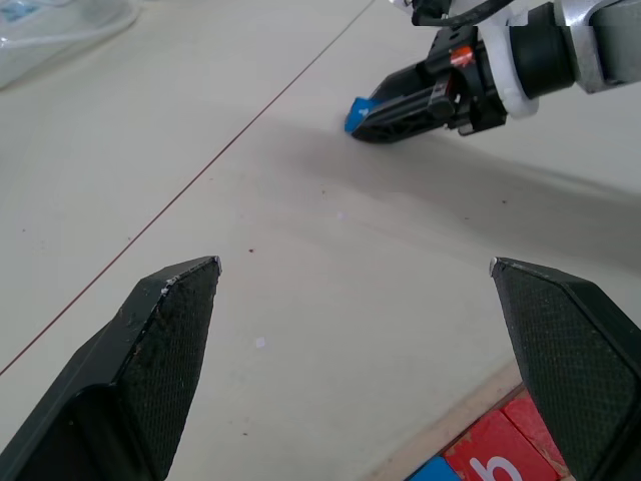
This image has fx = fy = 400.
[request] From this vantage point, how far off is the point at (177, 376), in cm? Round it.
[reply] I'd say 7 centimeters.
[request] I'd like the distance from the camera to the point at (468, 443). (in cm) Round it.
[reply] Estimated at 15 centimeters.
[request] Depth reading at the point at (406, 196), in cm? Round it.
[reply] 24 centimeters, roughly.
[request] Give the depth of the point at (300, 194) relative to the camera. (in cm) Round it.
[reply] I'd estimate 24 centimeters.
